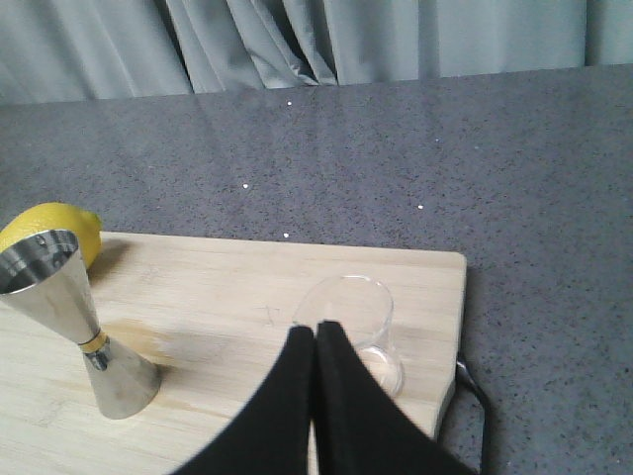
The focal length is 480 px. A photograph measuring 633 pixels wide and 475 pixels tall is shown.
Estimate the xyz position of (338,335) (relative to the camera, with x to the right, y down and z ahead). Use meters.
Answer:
(0.004, 0.024, 0.106)

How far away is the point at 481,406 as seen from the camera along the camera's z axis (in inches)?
10.83

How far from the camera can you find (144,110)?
746 millimetres

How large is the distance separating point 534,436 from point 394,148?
0.320 meters

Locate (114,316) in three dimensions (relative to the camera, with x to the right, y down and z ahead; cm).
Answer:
(-15.9, 6.9, 37.7)

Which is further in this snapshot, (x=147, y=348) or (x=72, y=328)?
(x=147, y=348)

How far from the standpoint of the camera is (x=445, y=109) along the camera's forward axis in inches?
21.73

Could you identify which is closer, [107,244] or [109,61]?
[107,244]

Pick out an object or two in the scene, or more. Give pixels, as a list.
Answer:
- glass beaker [351,321]

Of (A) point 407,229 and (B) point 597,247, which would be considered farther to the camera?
(A) point 407,229

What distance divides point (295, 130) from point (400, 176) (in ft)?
0.578

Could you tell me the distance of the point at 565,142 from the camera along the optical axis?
0.457m

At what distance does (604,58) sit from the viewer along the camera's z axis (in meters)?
0.561

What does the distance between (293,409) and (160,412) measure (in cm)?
25.7

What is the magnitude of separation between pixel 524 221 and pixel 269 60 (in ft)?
1.413

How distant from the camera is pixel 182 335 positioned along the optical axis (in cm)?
34.6

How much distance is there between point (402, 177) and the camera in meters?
0.468

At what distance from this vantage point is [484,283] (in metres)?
0.347
